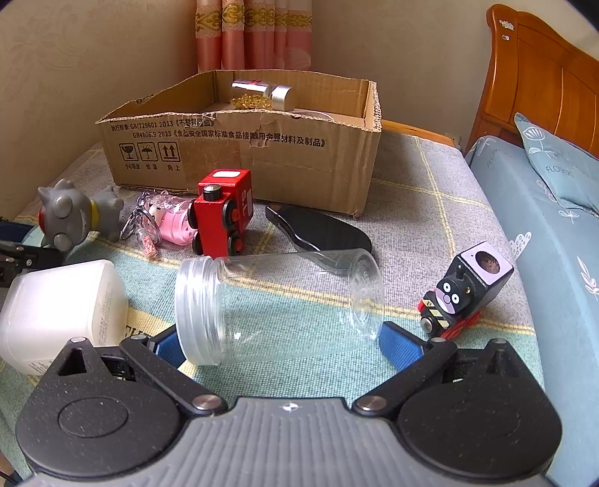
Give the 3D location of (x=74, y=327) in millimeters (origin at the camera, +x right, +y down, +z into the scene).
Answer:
(-106, 34, 103)

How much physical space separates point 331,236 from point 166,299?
4.63 inches

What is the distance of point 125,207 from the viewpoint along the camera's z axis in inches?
8.84

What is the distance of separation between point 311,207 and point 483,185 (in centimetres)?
87.9

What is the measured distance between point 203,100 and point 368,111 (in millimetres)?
245

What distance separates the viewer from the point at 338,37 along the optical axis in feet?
2.87

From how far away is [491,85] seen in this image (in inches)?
26.93

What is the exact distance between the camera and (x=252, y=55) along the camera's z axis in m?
0.52

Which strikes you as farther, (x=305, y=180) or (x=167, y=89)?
(x=167, y=89)

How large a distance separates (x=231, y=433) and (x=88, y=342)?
0.07 m

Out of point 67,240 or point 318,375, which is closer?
point 318,375

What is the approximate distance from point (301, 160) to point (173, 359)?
15.1cm

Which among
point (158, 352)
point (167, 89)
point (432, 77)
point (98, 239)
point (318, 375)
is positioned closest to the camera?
point (158, 352)

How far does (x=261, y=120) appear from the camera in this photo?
0.564ft

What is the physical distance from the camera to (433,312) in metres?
0.14

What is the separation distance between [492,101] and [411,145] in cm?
81.8

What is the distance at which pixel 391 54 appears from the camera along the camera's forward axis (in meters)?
0.87

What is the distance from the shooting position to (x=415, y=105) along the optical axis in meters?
1.00

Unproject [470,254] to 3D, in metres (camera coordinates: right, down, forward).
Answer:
(0.099, -0.001, 0.132)

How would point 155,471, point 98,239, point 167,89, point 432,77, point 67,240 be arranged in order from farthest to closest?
point 432,77, point 167,89, point 98,239, point 67,240, point 155,471

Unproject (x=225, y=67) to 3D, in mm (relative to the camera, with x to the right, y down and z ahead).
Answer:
(-142, -410, 490)

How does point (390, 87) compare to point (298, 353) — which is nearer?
point (298, 353)

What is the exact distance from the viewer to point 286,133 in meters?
0.18
